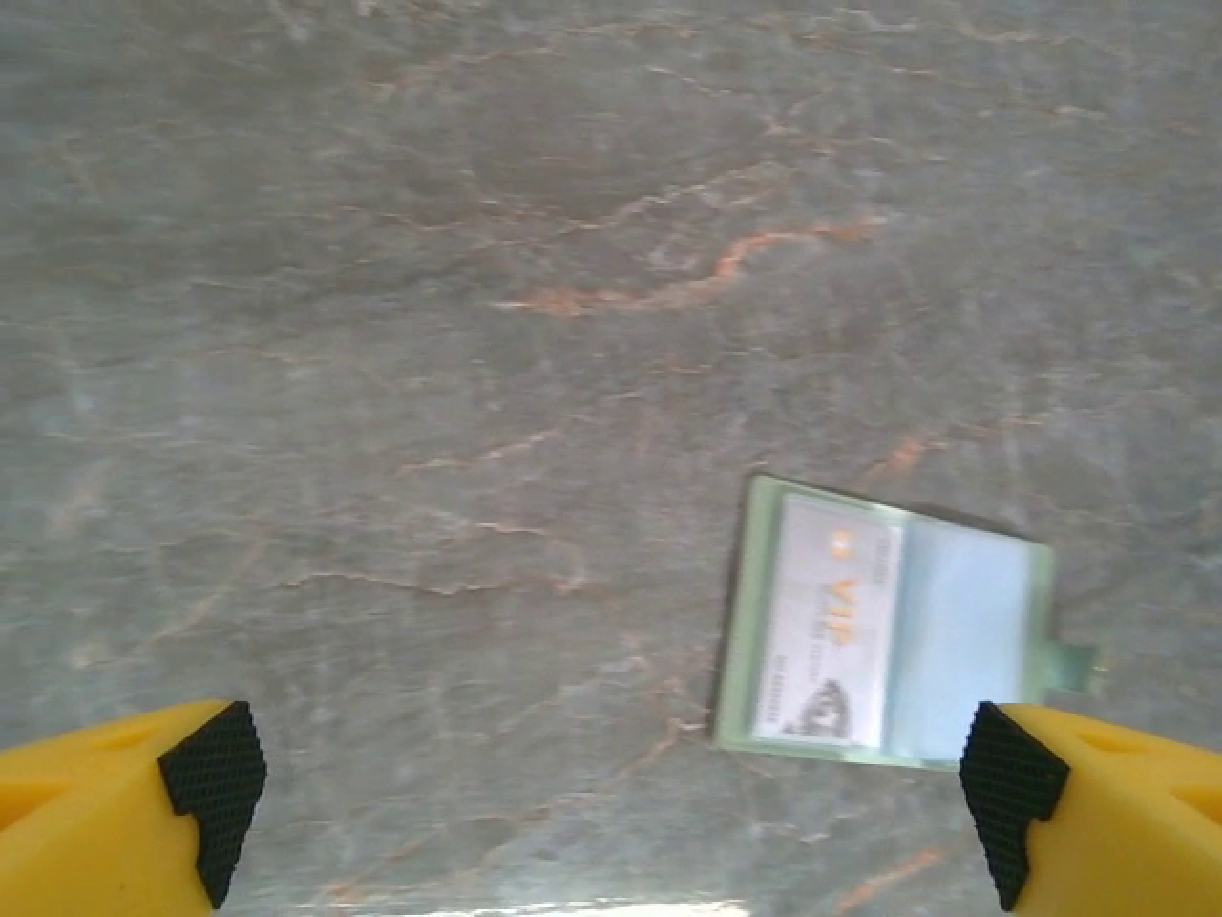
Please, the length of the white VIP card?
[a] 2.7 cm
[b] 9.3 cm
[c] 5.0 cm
b

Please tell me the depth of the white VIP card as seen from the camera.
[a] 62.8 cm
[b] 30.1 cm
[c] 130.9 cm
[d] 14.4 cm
b

